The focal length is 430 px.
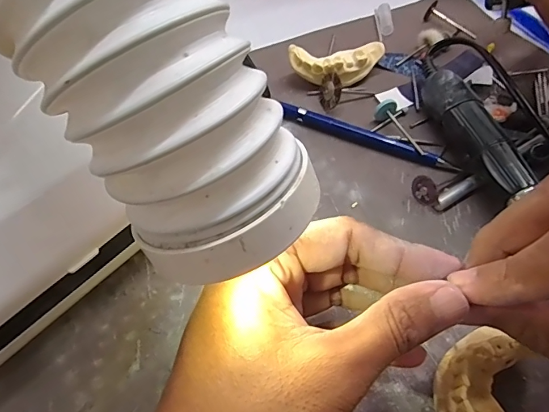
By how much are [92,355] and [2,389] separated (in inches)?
1.56

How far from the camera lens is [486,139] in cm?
25.0

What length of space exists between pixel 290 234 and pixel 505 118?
0.242 metres

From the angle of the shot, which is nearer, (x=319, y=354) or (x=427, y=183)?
(x=319, y=354)

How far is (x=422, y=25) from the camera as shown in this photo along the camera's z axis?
0.365 meters

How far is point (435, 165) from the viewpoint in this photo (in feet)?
0.898

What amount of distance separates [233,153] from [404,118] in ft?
0.714

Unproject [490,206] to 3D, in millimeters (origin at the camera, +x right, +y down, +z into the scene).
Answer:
(129, 0, 255)

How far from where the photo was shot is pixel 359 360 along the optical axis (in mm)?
134

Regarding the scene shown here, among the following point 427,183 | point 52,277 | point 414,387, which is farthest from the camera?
point 427,183

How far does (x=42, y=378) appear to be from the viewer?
196mm

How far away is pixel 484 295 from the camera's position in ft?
0.468

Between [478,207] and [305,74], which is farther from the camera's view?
[305,74]

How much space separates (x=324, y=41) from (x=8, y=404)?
0.314m

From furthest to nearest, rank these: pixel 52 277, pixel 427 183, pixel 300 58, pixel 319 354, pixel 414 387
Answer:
1. pixel 300 58
2. pixel 427 183
3. pixel 414 387
4. pixel 52 277
5. pixel 319 354

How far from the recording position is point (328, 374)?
0.128 m

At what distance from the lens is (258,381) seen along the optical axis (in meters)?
0.126

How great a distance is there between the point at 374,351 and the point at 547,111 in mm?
260

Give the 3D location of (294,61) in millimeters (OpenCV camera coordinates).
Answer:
(14, -100, 297)

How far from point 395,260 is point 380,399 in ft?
0.262

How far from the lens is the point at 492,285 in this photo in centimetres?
14.0

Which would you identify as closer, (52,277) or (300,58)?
(52,277)

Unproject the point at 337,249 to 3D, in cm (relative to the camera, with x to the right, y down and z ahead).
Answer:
(2.3, 1.6, 15.8)
